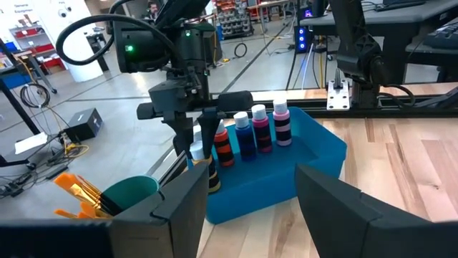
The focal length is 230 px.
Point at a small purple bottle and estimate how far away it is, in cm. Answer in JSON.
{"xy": [282, 122], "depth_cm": 46.7}
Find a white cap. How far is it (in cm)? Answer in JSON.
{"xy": [240, 117], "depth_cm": 44.0}
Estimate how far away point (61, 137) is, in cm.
274.4
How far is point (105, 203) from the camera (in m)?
0.28
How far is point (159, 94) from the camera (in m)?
0.34
